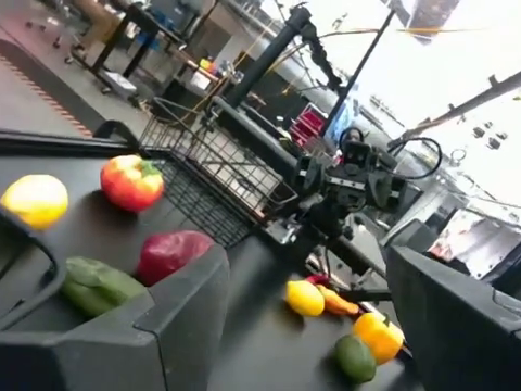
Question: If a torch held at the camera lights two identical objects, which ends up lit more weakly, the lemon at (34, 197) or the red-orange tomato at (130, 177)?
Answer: the red-orange tomato

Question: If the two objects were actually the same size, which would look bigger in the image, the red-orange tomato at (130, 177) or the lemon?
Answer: the lemon

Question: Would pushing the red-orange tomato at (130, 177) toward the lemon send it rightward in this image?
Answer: no

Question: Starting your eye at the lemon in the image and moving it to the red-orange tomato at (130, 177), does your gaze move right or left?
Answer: right

